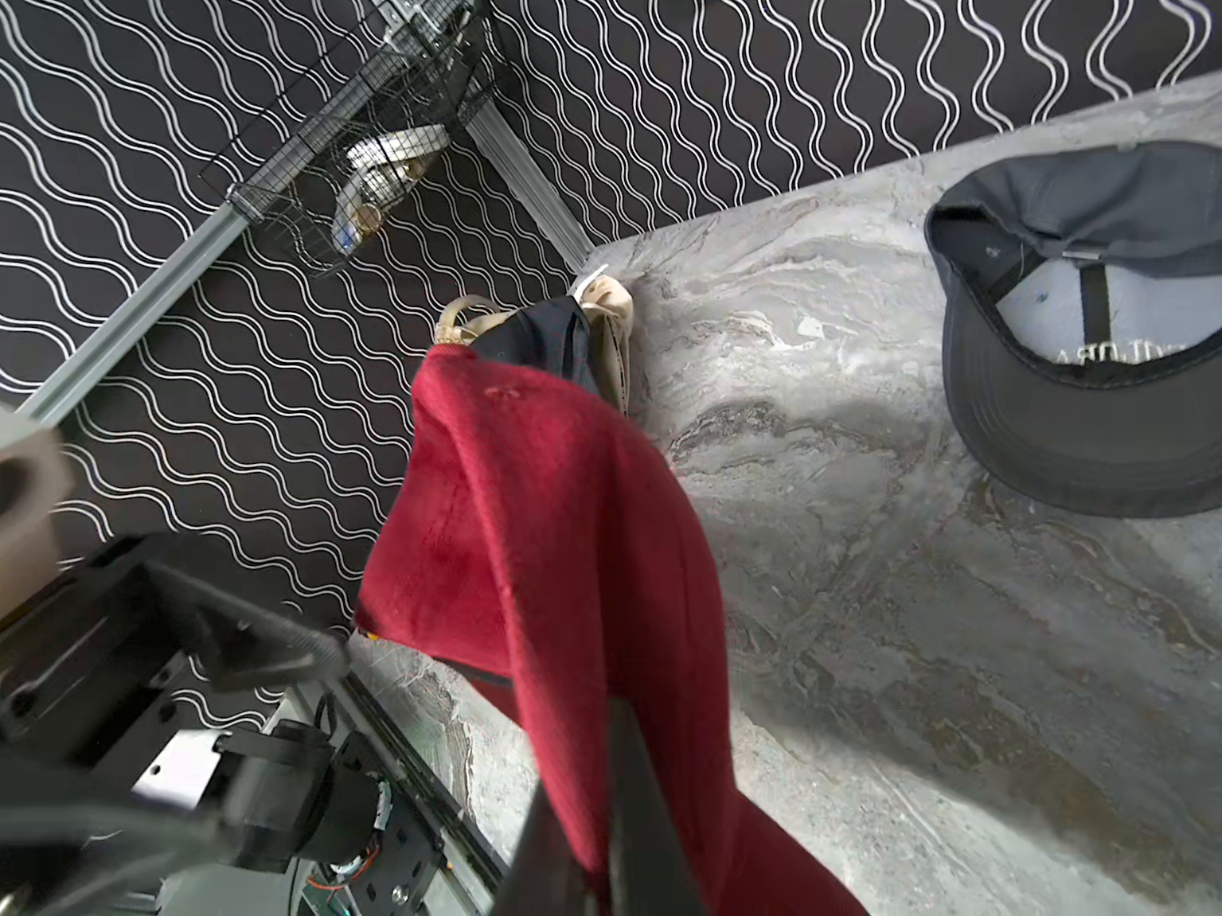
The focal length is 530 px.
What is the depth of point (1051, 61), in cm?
46.8
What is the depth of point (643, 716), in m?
0.09
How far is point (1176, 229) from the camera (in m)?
0.33
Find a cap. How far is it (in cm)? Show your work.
Location: (1146, 274)
Edge pixels: (1138, 144), (1182, 514)
Apparent size = sqrt((1182 - 1138)^2 + (514 - 144)^2) = 373 px
True size ≈ 22.6 cm
Distance = focal length * true size / apparent size = 530 * 22.6 / 373 = 32.1 cm
